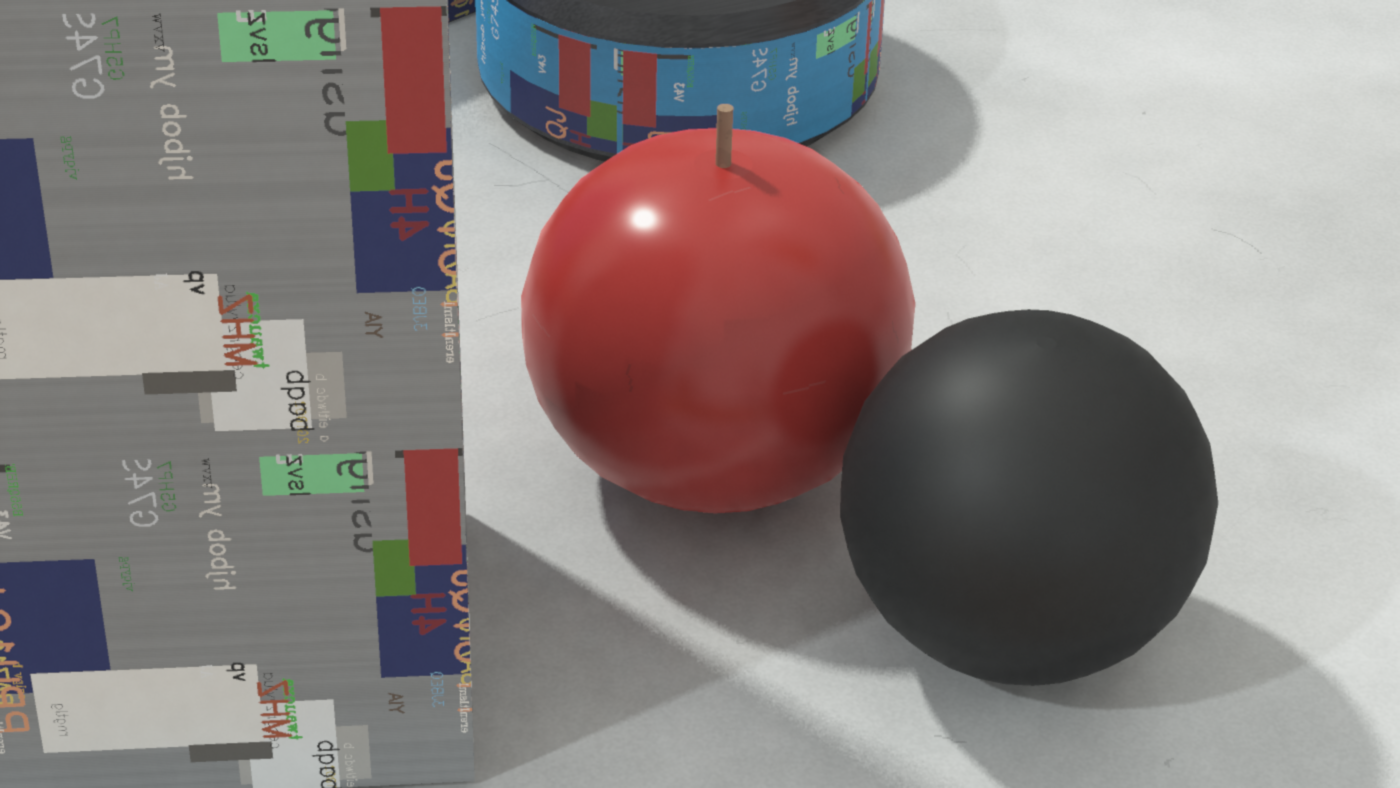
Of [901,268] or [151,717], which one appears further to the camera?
[901,268]

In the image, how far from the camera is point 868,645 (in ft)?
1.34

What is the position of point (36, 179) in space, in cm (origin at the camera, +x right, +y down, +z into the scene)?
(-8.0, -2.6, 31.5)

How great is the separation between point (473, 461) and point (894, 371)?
88 mm

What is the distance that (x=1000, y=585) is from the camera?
369mm

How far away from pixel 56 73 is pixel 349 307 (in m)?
0.05

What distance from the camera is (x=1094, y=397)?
1.218 ft

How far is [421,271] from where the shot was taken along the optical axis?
0.33m

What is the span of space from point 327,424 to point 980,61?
10.20 inches

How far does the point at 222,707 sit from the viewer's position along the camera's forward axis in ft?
1.21

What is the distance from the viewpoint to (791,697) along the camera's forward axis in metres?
0.40

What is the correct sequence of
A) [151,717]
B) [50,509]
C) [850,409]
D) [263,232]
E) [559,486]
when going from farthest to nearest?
[559,486]
[850,409]
[151,717]
[50,509]
[263,232]

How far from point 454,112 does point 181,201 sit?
224 millimetres

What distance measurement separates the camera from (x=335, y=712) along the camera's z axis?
371 mm

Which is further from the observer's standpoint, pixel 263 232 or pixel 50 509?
pixel 50 509

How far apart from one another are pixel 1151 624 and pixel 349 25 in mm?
151

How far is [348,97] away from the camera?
1.025ft

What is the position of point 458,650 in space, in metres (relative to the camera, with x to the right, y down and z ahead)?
(-0.034, 0.036, 0.366)

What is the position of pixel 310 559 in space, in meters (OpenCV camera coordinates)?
(-0.053, 0.023, 0.354)

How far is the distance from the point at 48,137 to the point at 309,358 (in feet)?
0.15

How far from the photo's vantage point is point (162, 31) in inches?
12.01

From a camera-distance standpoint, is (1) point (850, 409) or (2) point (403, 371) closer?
(2) point (403, 371)

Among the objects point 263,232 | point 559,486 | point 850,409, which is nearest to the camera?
point 263,232
